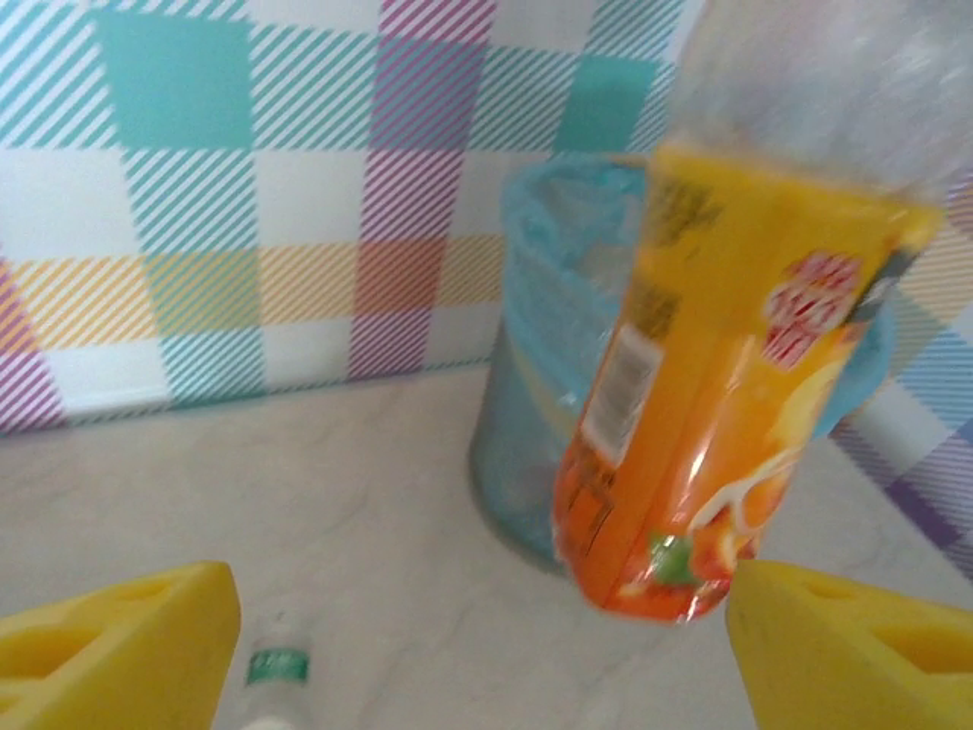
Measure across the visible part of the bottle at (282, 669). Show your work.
Actual span ~ 3.9 cm
Edge pixels: (248, 669), (309, 669)
Span in pixels = 309 - 248 = 61 px
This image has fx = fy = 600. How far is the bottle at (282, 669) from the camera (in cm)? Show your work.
Distance = focal length * actual span / span in pixels = 600 * 3.9 / 61 = 38.4 cm
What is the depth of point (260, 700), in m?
0.37
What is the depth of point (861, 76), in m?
0.10
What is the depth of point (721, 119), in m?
0.12
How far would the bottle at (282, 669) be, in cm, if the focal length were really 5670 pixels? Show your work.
Distance = focal length * actual span / span in pixels = 5670 * 3.9 / 61 = 362.5 cm
